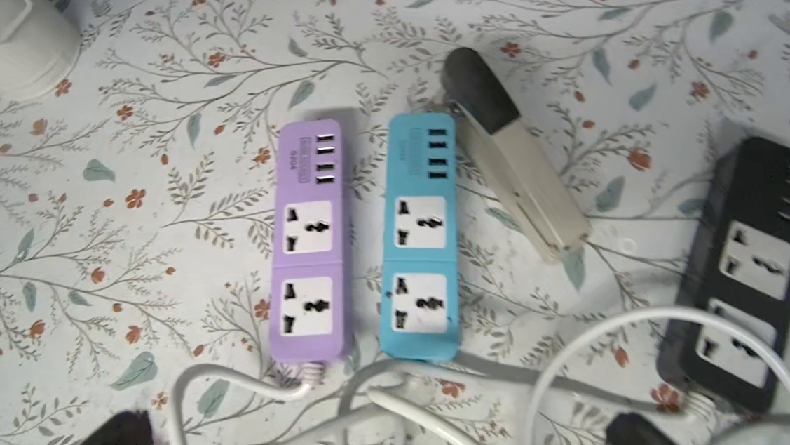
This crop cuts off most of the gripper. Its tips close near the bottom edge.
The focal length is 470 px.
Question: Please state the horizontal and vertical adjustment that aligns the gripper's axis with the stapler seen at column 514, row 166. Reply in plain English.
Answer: In the tool frame, pointing the fingers straight at the stapler seen at column 514, row 166 calls for a shift of 8.3 cm to the right and 4.7 cm down.

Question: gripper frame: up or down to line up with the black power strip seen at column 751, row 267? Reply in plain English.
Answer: In the gripper's own frame, the vertical direction toward the black power strip seen at column 751, row 267 is down.

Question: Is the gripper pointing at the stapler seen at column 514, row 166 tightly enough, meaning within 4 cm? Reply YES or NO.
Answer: NO.

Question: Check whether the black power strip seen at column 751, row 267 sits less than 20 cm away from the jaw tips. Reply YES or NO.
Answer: NO.

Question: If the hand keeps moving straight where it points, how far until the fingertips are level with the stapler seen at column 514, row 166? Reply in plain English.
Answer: In the pointing direction, the distance still to close between the jaws and the stapler seen at column 514, row 166 is 21.5 cm.

